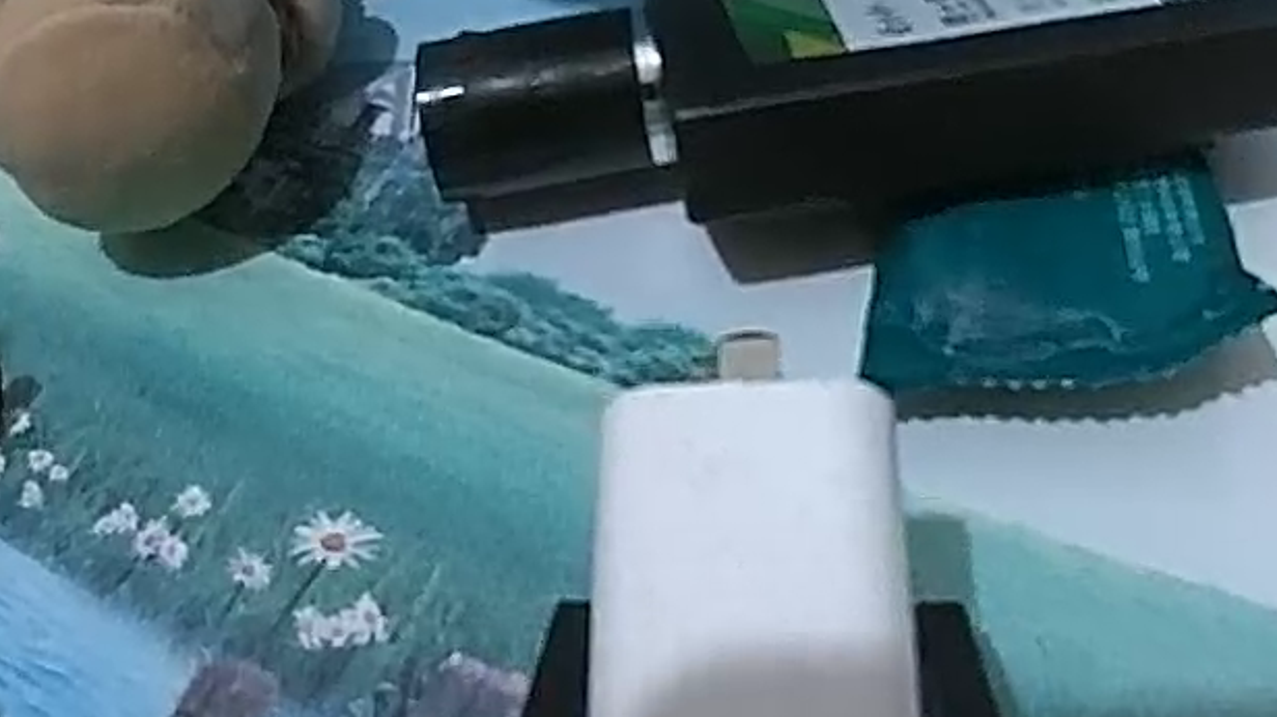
Question: To make the black bottle located at <944, 71> as far from the camera as the white plug charger, which way would the black bottle located at <944, 71> need to move, away from the camera or toward the camera?
Answer: Toward the camera

Question: Would taping a card over the right half of the image leave the green sachet located at <1068, 289> mostly uncovered?
Answer: No

Question: After rotating the frame by 180°, which direction from the green sachet located at <1068, 289>, left or right, would you look to find the white plug charger?
Answer: Right

Question: With a depth crop keeping only points farther than some threshold, which of the black bottle located at <944, 71> or the white plug charger could be kept while the other is removed?
Answer: The black bottle

